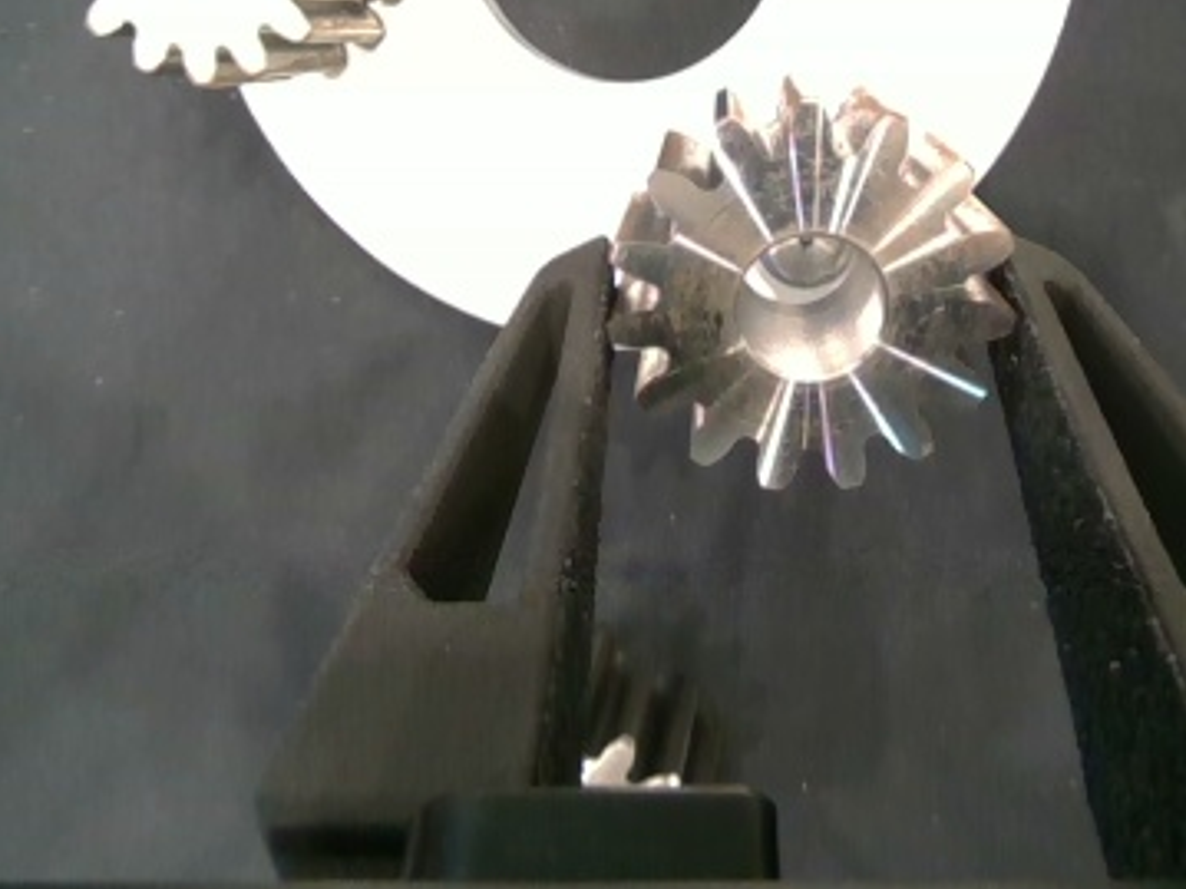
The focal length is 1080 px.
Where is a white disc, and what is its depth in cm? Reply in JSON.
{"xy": [467, 153], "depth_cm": 17.9}
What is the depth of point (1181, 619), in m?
0.074
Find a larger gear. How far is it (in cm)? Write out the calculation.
Position in the image: (811, 242)
Edges: (622, 285), (989, 285)
Apparent span = 989 - 622 = 367 px
Actual span: about 3.7 cm
Distance = focal length * actual span / apparent span = 1080 * 3.7 / 367 = 10.9 cm
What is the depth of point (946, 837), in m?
0.208
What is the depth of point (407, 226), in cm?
18.4
